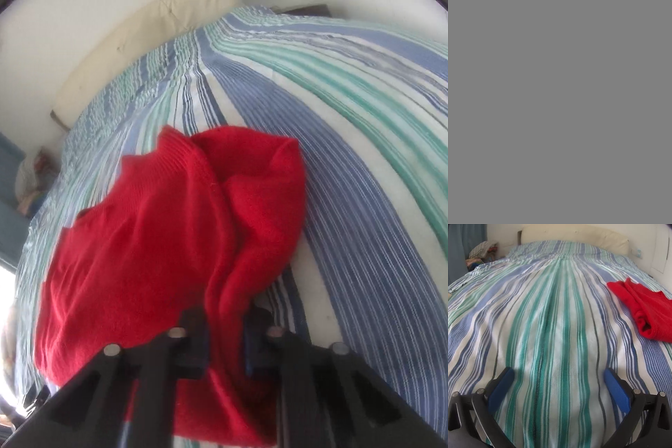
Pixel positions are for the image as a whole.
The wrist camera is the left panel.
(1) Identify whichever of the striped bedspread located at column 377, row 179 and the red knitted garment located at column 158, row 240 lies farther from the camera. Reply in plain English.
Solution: It would be the red knitted garment.
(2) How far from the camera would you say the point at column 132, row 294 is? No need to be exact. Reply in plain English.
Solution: It's roughly 12 cm from the lens.
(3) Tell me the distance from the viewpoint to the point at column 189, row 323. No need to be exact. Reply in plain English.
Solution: The depth is 9 cm.
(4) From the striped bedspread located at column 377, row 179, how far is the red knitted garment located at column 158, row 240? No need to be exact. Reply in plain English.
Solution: It comes to 14 cm.
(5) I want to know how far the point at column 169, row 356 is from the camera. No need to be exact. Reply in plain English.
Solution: I'd say 6 cm.
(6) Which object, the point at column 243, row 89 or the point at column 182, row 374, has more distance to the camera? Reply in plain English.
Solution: The point at column 243, row 89, I'd say.
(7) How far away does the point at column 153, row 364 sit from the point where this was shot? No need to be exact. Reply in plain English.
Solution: Estimated at 6 cm.
